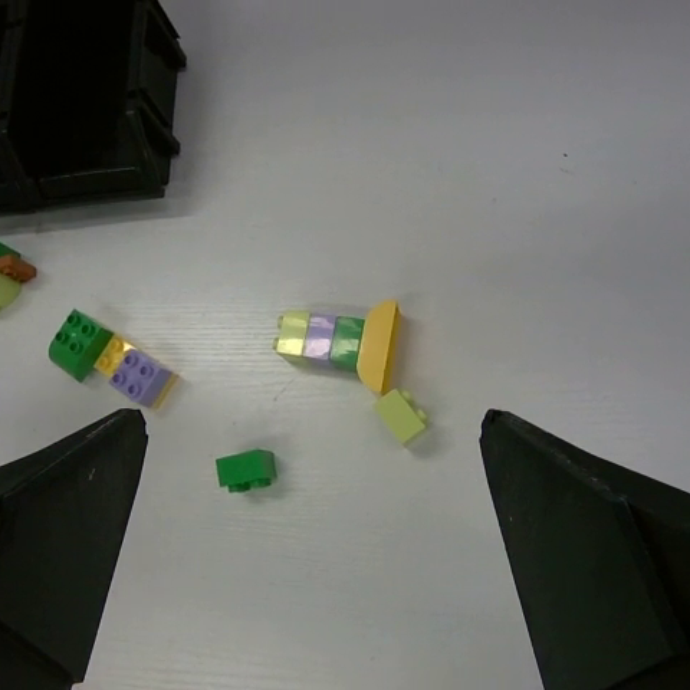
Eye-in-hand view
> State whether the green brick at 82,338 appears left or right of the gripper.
left
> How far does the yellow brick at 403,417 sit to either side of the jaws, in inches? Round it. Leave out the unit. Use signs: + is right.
2
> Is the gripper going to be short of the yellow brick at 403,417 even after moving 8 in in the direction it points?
no
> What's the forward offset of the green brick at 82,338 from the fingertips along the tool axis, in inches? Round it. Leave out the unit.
8
